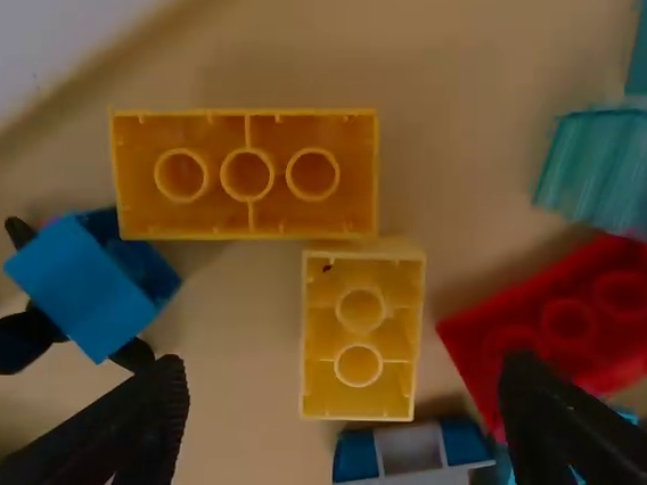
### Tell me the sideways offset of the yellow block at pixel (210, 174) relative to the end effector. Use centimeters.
3.4 centimeters left

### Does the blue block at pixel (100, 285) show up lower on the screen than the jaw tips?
no

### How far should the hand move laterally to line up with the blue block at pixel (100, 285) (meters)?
0.060 meters left

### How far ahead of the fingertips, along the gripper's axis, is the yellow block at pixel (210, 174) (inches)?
1.4 inches

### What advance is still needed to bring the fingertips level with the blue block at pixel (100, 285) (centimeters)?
2.1 centimeters

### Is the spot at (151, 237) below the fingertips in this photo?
no

